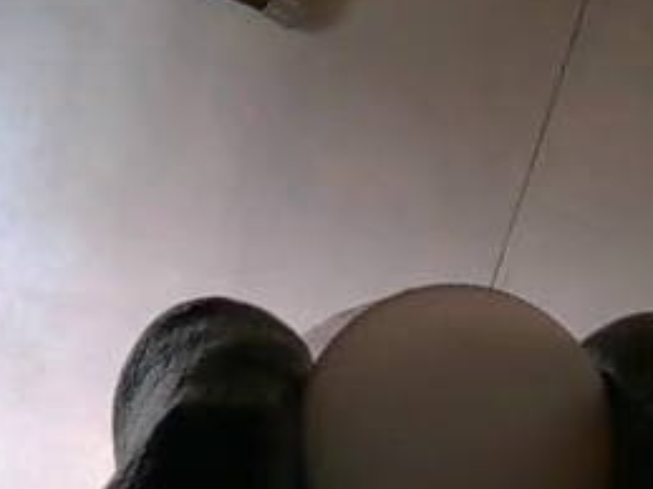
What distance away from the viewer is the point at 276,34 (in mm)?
696

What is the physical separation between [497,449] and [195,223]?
25.29 inches

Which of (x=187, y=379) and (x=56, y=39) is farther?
(x=56, y=39)

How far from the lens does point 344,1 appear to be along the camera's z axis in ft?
2.242

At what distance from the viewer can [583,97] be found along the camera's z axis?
0.647 metres

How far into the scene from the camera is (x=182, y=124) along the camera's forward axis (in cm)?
71.5

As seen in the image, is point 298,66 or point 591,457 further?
point 298,66

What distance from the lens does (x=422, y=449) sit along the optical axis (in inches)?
3.26

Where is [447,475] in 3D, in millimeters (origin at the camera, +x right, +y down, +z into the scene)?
(10, 19, 82)

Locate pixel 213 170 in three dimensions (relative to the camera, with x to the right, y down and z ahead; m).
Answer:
(-0.075, -0.050, 0.711)

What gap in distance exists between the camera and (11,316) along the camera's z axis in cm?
76.2

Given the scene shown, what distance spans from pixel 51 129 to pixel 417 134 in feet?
0.860

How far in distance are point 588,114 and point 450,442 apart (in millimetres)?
593

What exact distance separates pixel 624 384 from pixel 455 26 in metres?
0.604

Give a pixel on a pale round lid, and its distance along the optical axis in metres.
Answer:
[460,447], 0.083 metres

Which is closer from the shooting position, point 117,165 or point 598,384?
point 598,384

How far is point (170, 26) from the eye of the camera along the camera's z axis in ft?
2.340

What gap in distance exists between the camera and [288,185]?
2.286ft
